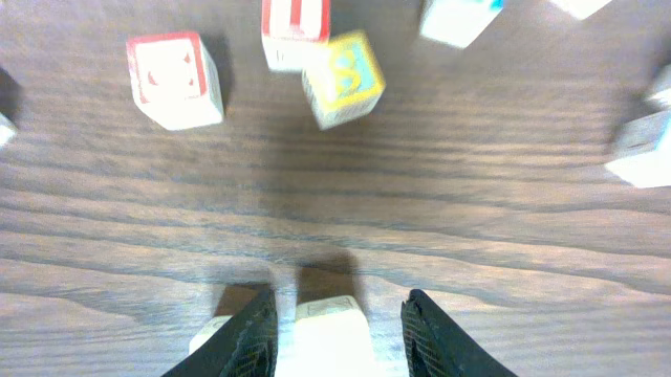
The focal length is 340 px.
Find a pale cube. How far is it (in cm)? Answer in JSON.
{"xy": [455, 19], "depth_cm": 17.4}
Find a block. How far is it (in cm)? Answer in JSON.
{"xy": [171, 63], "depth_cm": 14.6}
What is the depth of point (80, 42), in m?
0.173
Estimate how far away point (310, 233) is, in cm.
17.5
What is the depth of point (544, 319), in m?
0.182
